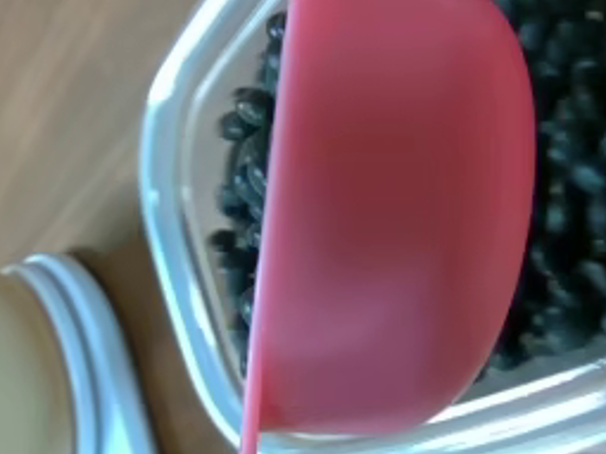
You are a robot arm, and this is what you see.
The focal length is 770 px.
Input: which of the spot at (343, 86) and the spot at (552, 136) does the camera see from farther away
Output: spot at (552, 136)
Input: Which of the spot at (592, 272) and the spot at (469, 179) is at the greater distance from the camera?
Output: spot at (592, 272)
Input: How far is the spot at (139, 46) from me, looking through this camera in m? Roughly is fine. Digits only.
Output: 0.36
Input: Could you estimate how far the spot at (474, 343) is from the camera in m? Roughly is fine. Digits only.
Output: 0.09
Input: How far from the spot at (592, 272) is the spot at (469, 179) in m? Roughly is fine. Digits only.
Output: 0.07
Input: Range to the spot at (381, 331) in m? Roughly is fine. Digits only.
Output: 0.09
